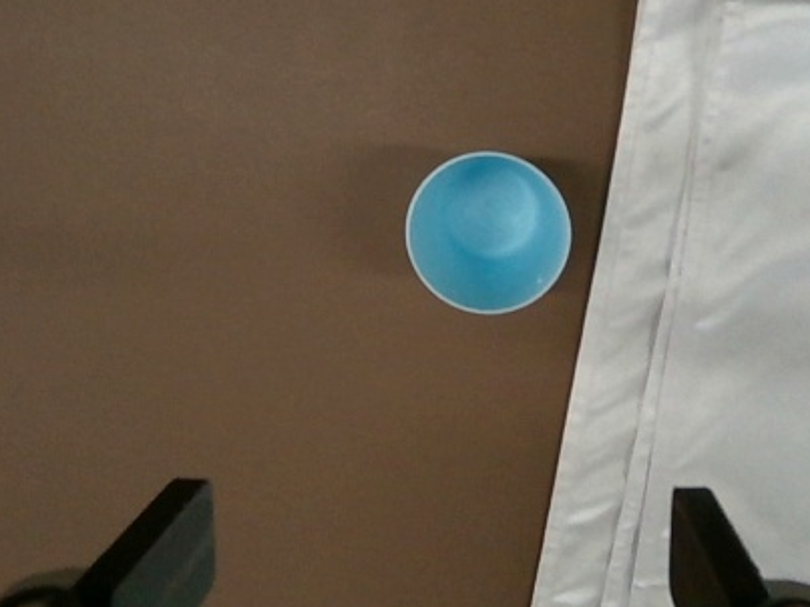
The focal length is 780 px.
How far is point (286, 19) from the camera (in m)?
0.431
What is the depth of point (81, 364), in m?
0.461
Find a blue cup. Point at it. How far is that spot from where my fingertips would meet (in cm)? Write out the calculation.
Where the fingertips would meet: pixel (443, 522), depth ~ 16.4 cm
Blue cup: pixel (489, 224), depth ~ 44.1 cm
Ahead = object depth - fingertip depth = 44.1 - 16.4 = 27.7 cm
Right of the fingertips ~ 0.8 cm
Down from the fingertips ~ -6.4 cm
Straight-line distance = sqrt(ahead**2 + right**2 + down**2) = sqrt(27.7**2 + 0.8**2 + (-6.4)**2) = 28.4 cm
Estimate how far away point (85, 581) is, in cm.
11.6
